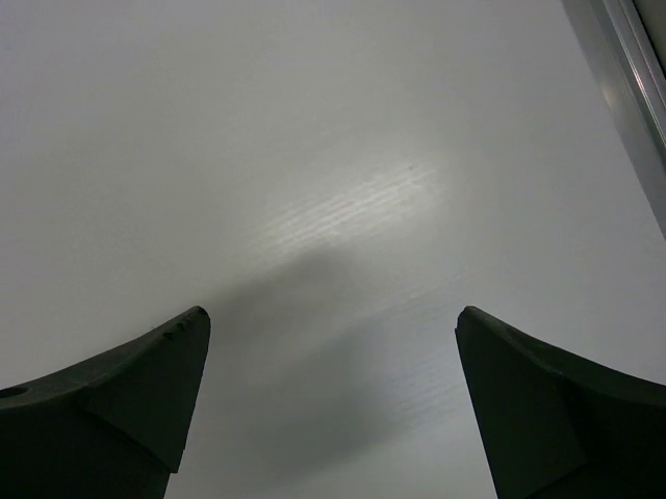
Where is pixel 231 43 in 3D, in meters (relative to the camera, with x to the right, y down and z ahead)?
(-0.063, -0.125, 0.242)

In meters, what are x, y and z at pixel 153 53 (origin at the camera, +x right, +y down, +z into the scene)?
(-0.109, -0.117, 0.239)

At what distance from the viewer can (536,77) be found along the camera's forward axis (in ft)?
0.831

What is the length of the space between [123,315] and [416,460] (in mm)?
195

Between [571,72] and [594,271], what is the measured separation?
0.127 m

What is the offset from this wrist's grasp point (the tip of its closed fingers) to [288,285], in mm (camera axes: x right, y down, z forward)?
(-27, -4, 94)

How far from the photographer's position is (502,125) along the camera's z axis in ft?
0.826

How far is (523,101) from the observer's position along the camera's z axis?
0.829ft

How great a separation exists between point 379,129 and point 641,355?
21.8 cm

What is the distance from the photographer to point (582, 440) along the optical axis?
2.89 inches

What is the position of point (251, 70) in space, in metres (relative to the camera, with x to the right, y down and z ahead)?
(-0.052, -0.109, 0.242)

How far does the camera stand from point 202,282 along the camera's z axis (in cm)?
24.0

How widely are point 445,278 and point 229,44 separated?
0.627ft

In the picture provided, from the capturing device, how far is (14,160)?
233mm

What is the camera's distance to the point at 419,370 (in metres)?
0.247

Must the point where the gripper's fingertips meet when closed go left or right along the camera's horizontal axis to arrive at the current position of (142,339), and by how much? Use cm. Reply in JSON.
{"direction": "left", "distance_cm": 5.0}

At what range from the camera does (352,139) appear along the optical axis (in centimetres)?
24.6

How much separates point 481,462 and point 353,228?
16.4 centimetres

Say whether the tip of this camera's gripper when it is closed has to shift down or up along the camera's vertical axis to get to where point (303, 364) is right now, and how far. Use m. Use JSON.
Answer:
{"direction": "down", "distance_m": 0.043}

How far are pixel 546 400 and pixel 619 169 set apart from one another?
23.3cm

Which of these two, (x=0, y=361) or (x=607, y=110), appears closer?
(x=0, y=361)

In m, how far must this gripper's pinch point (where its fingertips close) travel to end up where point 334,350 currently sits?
0.102

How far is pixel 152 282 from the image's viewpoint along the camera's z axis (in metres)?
0.238
